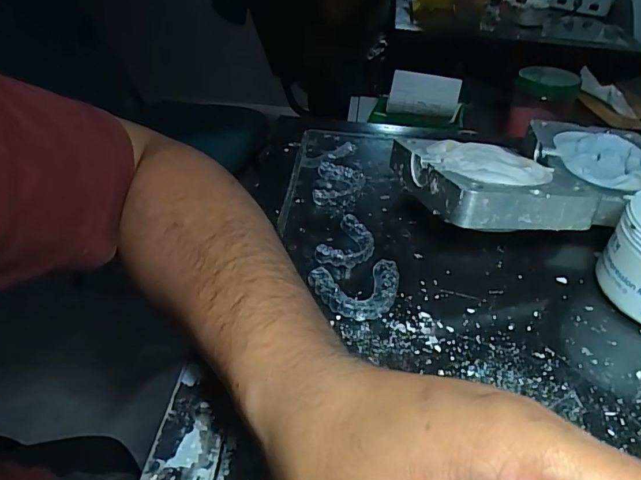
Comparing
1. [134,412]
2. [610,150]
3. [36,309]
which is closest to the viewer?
[610,150]

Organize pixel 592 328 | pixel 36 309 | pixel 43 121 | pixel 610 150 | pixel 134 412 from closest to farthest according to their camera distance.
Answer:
pixel 43 121
pixel 592 328
pixel 610 150
pixel 134 412
pixel 36 309

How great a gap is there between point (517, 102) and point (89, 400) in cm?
108.8

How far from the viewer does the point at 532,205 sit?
29.0 centimetres

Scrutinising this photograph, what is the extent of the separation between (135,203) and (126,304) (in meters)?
1.030

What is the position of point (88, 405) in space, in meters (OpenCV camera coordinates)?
(-0.518, 0.372, 1.051)

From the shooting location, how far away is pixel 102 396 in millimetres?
1072

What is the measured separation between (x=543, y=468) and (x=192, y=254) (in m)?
0.182

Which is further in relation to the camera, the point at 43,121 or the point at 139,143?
the point at 139,143

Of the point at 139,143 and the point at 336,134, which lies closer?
the point at 139,143

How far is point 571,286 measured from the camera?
0.316 meters

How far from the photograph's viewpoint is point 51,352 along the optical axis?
45.05 inches

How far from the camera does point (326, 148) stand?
0.457m

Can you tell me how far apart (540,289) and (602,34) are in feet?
3.302

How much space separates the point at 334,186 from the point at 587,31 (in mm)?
968

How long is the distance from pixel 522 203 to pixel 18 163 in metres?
0.288

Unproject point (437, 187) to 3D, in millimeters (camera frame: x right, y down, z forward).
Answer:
(82, -37, 315)

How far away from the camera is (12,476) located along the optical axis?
0.419 metres

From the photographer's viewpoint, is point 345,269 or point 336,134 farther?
point 336,134

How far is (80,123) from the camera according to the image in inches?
10.75

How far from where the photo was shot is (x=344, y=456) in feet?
0.409

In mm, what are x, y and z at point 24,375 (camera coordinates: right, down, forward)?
(-684, 316, 1098)

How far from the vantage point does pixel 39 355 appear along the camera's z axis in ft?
3.727
